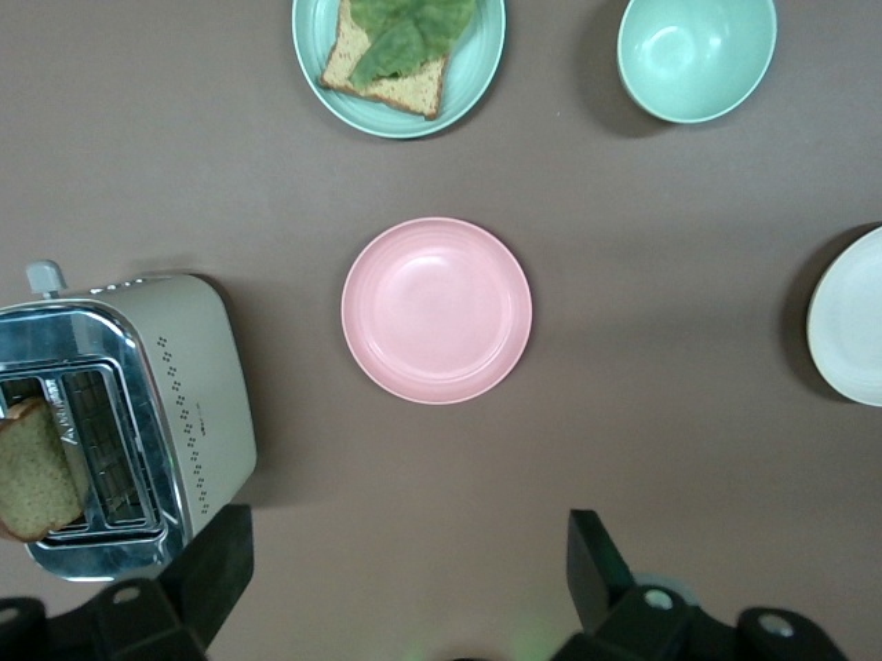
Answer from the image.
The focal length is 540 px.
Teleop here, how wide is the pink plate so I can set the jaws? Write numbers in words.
twenty centimetres

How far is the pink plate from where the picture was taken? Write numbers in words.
fifty-eight centimetres

